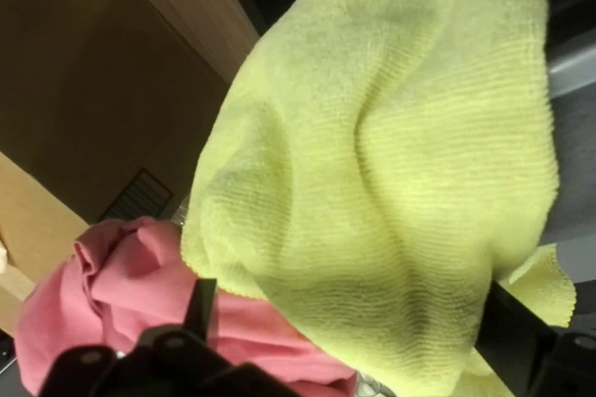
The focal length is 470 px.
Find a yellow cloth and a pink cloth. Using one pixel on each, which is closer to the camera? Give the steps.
Yellow cloth: at (389, 158), depth ≈ 13.2 cm
Pink cloth: at (127, 287), depth ≈ 19.9 cm
Compare the depths: 13.2 < 19.9
Answer: yellow cloth
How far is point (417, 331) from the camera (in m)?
0.147
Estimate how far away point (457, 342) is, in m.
0.146
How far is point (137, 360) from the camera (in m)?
0.115
